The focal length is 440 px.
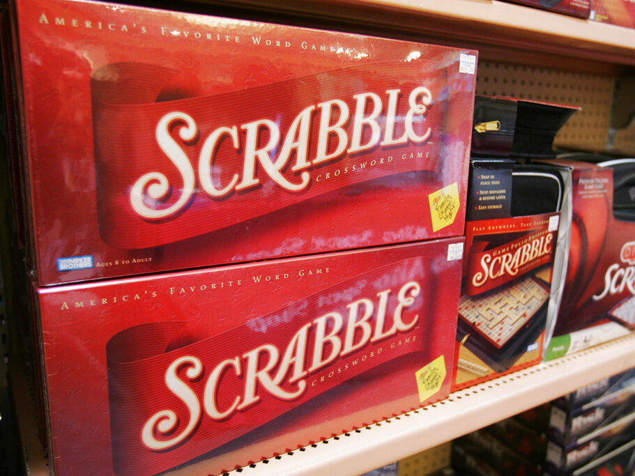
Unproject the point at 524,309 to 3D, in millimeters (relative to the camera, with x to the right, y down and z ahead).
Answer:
(400, 139, 842)

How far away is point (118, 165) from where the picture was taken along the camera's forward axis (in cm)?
47

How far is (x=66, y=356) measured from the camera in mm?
473

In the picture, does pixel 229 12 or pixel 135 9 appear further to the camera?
pixel 229 12

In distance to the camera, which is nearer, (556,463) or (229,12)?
(229,12)

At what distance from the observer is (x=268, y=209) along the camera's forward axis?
1.84 feet

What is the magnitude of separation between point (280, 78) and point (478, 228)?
421 millimetres

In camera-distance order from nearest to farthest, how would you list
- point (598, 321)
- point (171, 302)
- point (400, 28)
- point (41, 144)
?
point (41, 144), point (171, 302), point (400, 28), point (598, 321)

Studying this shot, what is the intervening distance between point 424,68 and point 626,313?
0.83m

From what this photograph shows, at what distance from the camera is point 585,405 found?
101cm

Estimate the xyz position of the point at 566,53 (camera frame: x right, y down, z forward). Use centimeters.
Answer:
(57, -42, 100)

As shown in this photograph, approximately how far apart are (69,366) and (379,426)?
1.52 feet

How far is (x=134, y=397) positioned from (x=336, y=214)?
1.12ft

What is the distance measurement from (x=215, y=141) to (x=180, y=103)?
6 cm

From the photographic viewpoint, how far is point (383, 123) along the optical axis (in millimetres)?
619

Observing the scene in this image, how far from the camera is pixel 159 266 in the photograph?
0.51 m

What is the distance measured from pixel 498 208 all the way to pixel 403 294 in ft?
0.78

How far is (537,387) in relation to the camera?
825 mm

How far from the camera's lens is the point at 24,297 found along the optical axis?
67cm

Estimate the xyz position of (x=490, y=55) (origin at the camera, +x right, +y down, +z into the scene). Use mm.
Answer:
(420, -444, 1060)

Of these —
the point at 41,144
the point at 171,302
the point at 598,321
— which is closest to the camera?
the point at 41,144

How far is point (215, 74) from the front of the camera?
0.50 m

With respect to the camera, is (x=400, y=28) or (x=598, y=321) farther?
(x=598, y=321)
